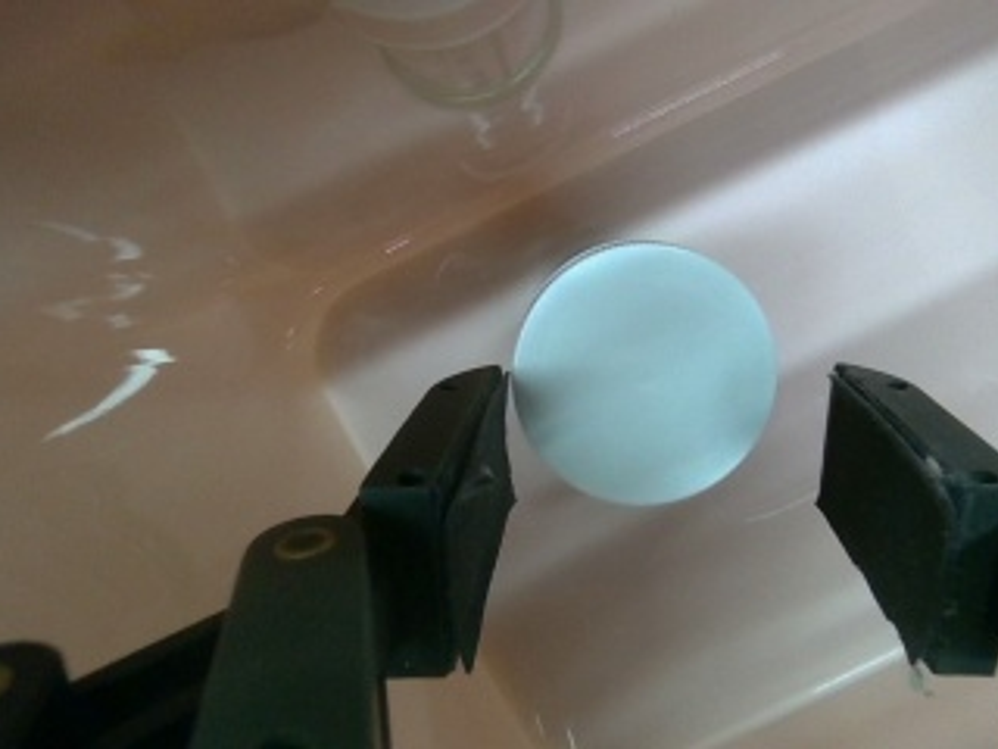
The pale blue round disc has a width of 0.035 metres.
The distance from the camera to the pale blue round disc is 0.091 metres.
